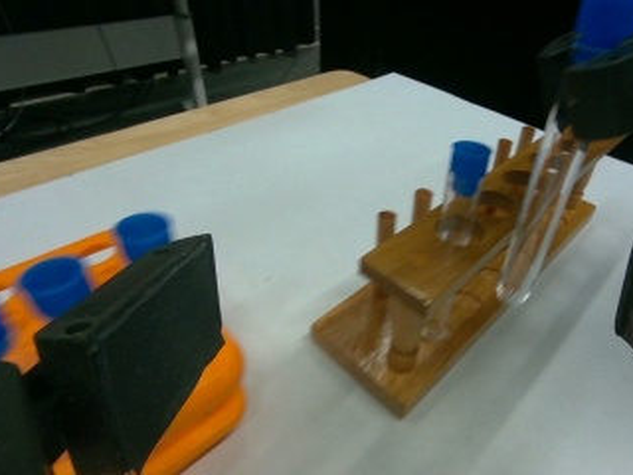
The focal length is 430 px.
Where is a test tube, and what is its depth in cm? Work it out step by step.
Location: (471, 153)
Edges: (452, 242), (473, 141)
Size in pixels = √((473 - 452)² + (242 - 141)²) = 103 px
Physical size ≈ 4.3 cm
Distance from the camera = focal length · physical size / size in pixels = 430 · 4.3 / 103 = 18.0 cm
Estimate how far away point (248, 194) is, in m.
0.346
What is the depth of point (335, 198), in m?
0.352
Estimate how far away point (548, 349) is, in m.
0.251
